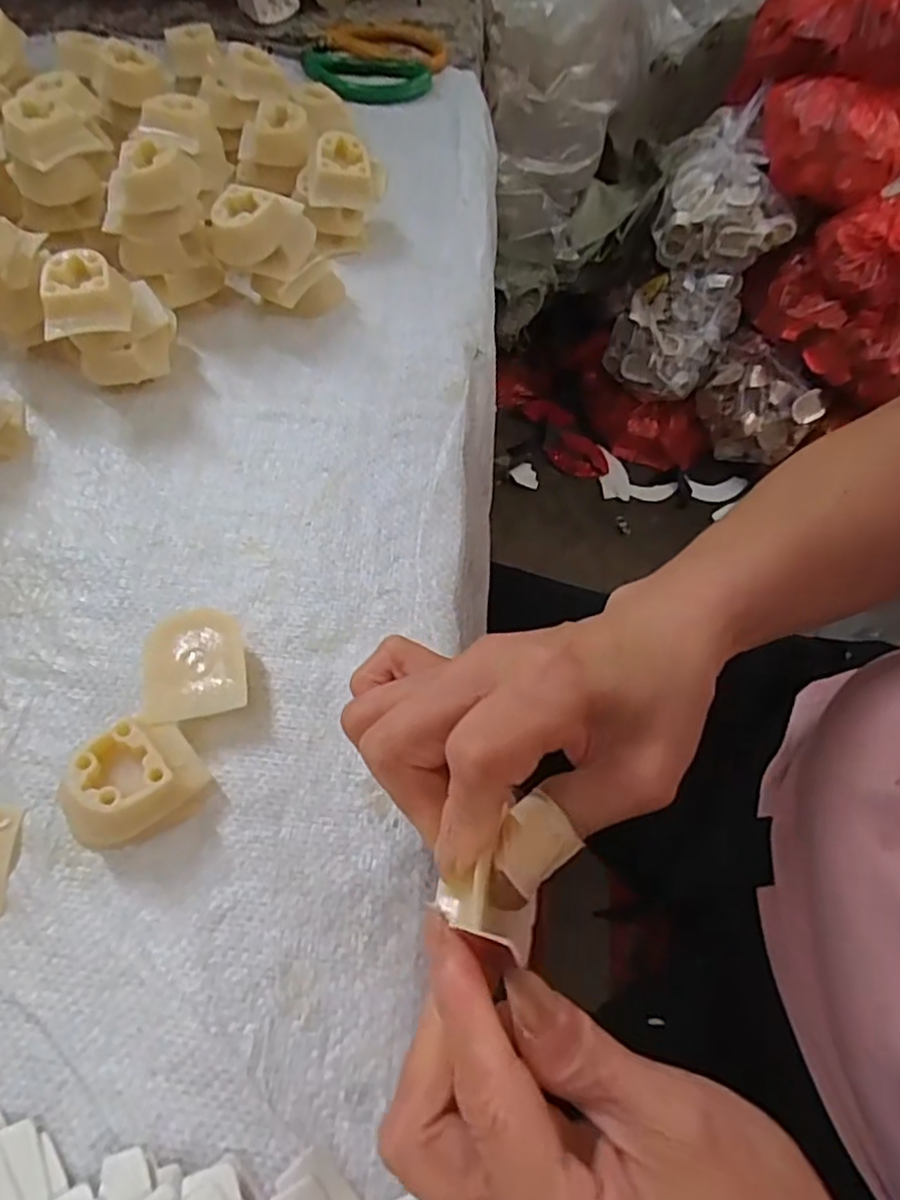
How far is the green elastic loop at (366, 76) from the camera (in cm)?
49.7
